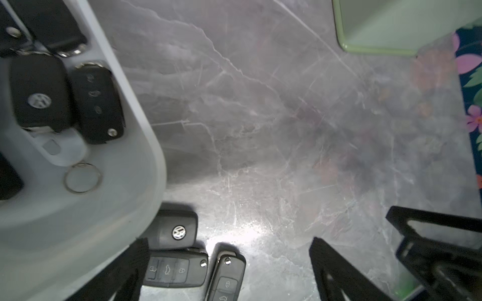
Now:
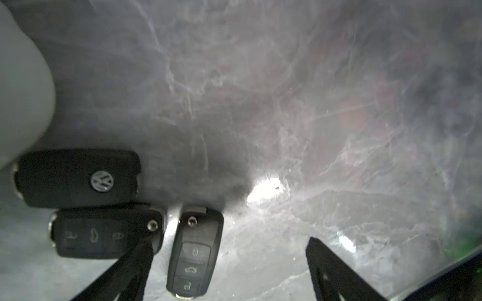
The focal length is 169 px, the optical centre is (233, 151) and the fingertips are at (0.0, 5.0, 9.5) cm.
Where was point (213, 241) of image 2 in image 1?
[239, 277]
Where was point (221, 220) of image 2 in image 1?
[244, 261]
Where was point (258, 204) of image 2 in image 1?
[265, 250]
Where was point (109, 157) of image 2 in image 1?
[183, 216]
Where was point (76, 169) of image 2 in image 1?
[165, 224]
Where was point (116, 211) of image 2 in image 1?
[182, 252]
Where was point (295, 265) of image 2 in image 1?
[289, 299]
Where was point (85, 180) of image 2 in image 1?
[169, 232]
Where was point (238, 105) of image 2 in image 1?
[256, 184]
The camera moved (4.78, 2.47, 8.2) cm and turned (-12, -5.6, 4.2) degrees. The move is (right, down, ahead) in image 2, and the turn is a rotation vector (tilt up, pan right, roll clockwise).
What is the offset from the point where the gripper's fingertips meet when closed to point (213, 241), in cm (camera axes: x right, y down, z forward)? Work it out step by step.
Match in image 1: (239, 277)
Lens distortion: small
Corrected for the turn = (239, 277) rotated by (12, 5.6, -4.2) degrees = (261, 228)
Disparity in x = 261 - 213 = 48 px
Pixels from centre = 261 - 233 = 28 px
Depth = (focal length × move right - pixels from centre × move ahead) / disparity = (169 × 4.78 - 28 × 8.2) / 48 = (807.82 - 229.6) / 48 = 578.22 / 48 = 12.0 cm
Right of the camera ≈ -1.4 cm
Down from the camera ≈ 6.0 cm
From the fingertips = (right, down, depth) - fingertips = (-1.4, 6.0, 12.0) - (0.0, 5.0, 9.5) = (-1.4, 1.0, 2.5) cm
Is that point where the fingertips would close? no
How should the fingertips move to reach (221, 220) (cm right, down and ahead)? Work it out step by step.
Match in image 1: (244, 261)
Lens distortion: small
Corrected for the turn = (244, 261) rotated by (12, 5.6, -4.2) degrees = (265, 216)
Disparity in x = 265 - 221 = 44 px
Pixels from centre = 265 - 233 = 32 px
Depth = (focal length × move right - pixels from centre × move ahead) / disparity = (169 × 4.78 - 32 × 8.2) / 44 = (807.82 - 262.4) / 44 = 545.42 / 44 = 12.4 cm
Right of the camera ≈ -0.9 cm
Down from the camera ≈ 4.8 cm
From the fingertips = (right, down, depth) - fingertips = (-0.9, 4.8, 12.4) - (0.0, 5.0, 9.5) = (-0.9, -0.2, 2.9) cm
Is that point where the fingertips would close? no
